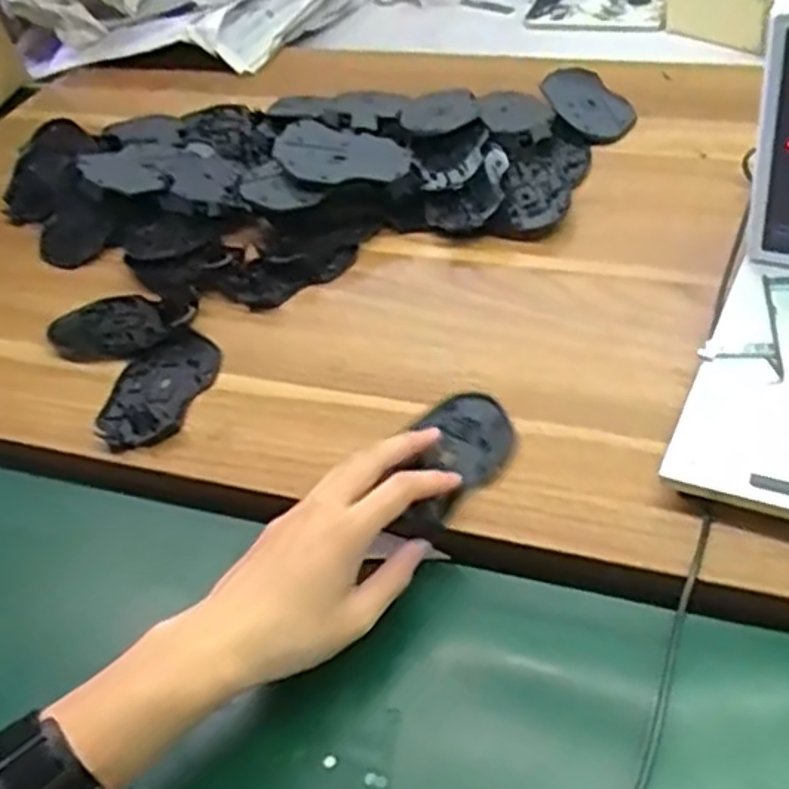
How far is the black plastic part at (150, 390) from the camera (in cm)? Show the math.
Endpoints: (200, 333), (113, 452)
Real size ≈ 10.7 cm
Apparent size = sqrt((200 - 113)^2 + (452 - 333)^2) = 147 px
Focal length ≈ 860 px
Depth = focal length * real size / apparent size = 860 * 10.7 / 147 = 62.6 cm
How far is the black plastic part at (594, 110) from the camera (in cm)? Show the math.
Endpoints: (548, 74), (623, 137)
Real size ≈ 9.5 cm
Apparent size = sqrt((623 - 548)^2 + (137 - 74)^2) = 98 px
Depth = focal length * real size / apparent size = 860 * 9.5 / 98 = 83.4 cm
